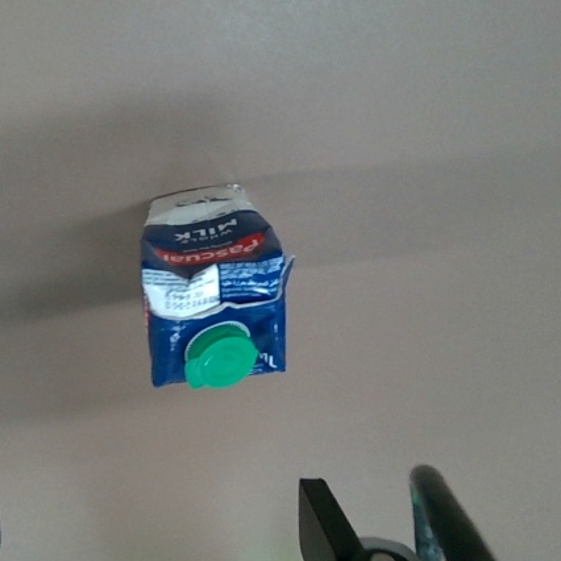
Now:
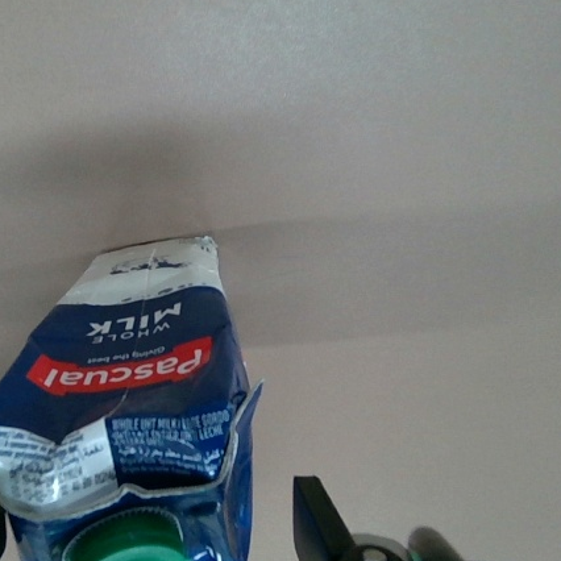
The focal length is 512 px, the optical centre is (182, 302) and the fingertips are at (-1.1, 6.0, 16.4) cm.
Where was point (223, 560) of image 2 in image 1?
[273, 361]
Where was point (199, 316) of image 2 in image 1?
[250, 223]
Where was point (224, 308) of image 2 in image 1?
[265, 220]
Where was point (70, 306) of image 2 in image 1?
[157, 225]
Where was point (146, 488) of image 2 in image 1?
[237, 303]
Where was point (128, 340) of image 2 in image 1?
[205, 240]
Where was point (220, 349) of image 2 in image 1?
[269, 236]
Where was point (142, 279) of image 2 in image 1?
[202, 208]
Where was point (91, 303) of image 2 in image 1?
[170, 224]
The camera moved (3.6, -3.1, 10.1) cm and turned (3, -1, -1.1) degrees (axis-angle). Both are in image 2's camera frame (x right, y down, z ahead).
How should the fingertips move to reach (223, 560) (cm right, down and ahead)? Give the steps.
Match in image 1: (273, 361)
Lens distortion: small
Without the rotation = (273, 361) rotated by (-3, 1, 1.1) degrees = (282, 390)
Shift in y = 390 - 560 = -170 px
Pixels from centre = 390 - 302 = 88 px
Depth = (focal length * move down - pixels from centre * move ahead) / shift = (512 * (-3.1) - 88 * 10.1) / (-170) = (-1587.2 - 888.8) / (-170) = -2476 / (-170) = 14.6 cm
Right of the camera = (x - centre x) * depth / focal length = (223 - 182) * 14.6 / 512 = 1.2 cm
Down from the camera = (y - centre y) * depth / focal length = (560 - 302) * 14.6 / 512 = 7.4 cm
From the fingertips = (right, down, depth) - fingertips = (1.2, 7.4, 14.6) - (-1.1, 6.0, 16.4) = (2.3, 1.4, -1.8) cm
Between the fingers? maybe
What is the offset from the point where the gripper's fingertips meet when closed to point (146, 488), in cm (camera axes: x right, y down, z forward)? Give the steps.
Match in image 1: (237, 303)
Lens distortion: small
Without the rotation = (237, 303) rotated by (-3, 1, 1.1) degrees = (246, 331)
Shift in y = 331 - 488 = -157 px
Pixels from centre = 331 - 302 = 29 px
Depth = (focal length * move down - pixels from centre * move ahead) / shift = (512 * (-3.1) - 29 * 10.1) / (-157) = (-1587.2 - 292.9) / (-157) = -1880.1 / (-157) = 12.0 cm
Right of the camera = (x - centre x) * depth / focal length = (146 - 182) * 12.0 / 512 = -0.8 cm
Down from the camera = (y - centre y) * depth / focal length = (488 - 302) * 12.0 / 512 = 4.4 cm
From the fingertips = (right, down, depth) - fingertips = (-0.8, 4.4, 12.0) - (-1.1, 6.0, 16.4) = (0.3, -1.6, -4.4) cm
Between the fingers? no
